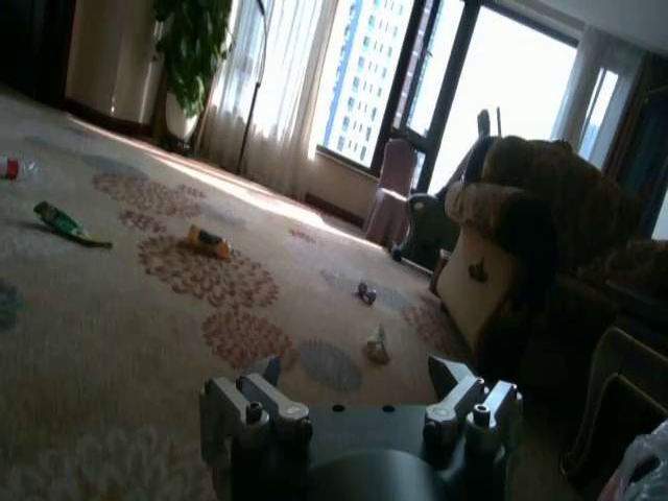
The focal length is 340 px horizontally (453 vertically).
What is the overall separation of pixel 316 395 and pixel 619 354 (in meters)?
0.936

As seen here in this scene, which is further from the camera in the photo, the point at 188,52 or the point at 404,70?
the point at 404,70

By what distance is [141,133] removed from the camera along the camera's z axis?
136.07 inches

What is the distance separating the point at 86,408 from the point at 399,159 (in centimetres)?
356.4

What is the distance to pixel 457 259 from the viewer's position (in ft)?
7.097

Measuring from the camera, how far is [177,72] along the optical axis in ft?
10.018

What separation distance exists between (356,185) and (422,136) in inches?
34.80

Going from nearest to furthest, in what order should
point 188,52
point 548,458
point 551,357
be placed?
point 548,458 → point 551,357 → point 188,52

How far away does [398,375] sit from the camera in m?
1.239

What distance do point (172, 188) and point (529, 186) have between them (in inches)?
85.60

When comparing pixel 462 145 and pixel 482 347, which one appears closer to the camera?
pixel 482 347

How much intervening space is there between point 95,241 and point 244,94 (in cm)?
295.7

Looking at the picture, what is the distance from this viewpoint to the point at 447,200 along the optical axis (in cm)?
231.7

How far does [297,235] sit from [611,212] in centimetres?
191.8

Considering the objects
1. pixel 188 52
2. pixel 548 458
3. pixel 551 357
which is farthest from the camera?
pixel 188 52

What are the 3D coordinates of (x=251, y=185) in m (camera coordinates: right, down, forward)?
(-0.892, -0.528, 3.494)

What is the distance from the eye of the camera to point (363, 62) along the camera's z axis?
3.937m

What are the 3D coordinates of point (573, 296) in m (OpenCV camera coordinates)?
(0.996, 0.138, 1.422)

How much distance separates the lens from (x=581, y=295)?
55.53 inches

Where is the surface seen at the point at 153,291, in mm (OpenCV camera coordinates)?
(-583, 91, 1074)

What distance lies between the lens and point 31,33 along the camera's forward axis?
2858 millimetres

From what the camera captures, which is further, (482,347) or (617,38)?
(617,38)

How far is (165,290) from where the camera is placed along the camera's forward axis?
109.8 cm
